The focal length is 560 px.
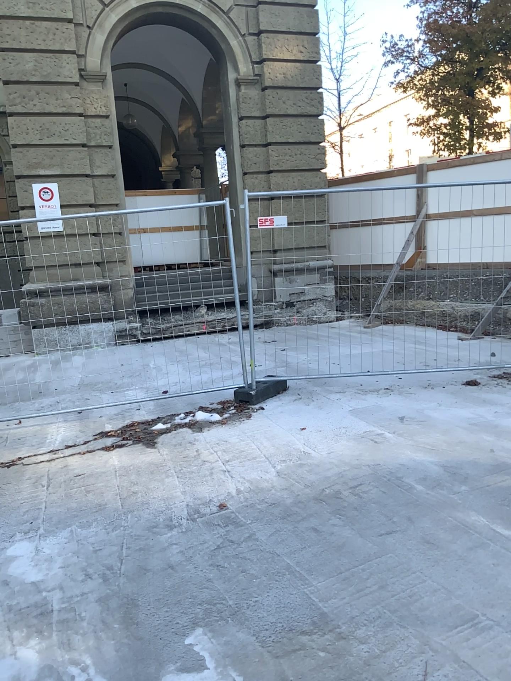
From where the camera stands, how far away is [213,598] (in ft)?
8.13

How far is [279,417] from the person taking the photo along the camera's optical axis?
4980 millimetres

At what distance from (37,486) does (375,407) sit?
281 centimetres

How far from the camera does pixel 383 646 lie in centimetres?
208

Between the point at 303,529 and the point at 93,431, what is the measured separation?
260cm

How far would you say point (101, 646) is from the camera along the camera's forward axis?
7.39 ft

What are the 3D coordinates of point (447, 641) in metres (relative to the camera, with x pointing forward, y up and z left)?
(2.06, -1.13, -0.70)

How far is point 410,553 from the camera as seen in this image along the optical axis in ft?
8.69

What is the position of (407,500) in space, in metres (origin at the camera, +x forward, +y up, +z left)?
(3.17, -0.94, -0.86)

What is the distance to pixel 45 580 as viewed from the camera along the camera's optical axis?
2.76 meters

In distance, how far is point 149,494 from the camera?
362cm

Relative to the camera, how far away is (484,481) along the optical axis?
130 inches

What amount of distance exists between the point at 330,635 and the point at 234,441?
2.36 meters

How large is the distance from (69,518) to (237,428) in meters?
1.74

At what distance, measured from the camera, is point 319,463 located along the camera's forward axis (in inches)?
151

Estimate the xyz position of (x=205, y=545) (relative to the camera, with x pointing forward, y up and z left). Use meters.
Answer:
(2.93, -1.10, 0.26)

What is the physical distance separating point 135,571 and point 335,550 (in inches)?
38.5
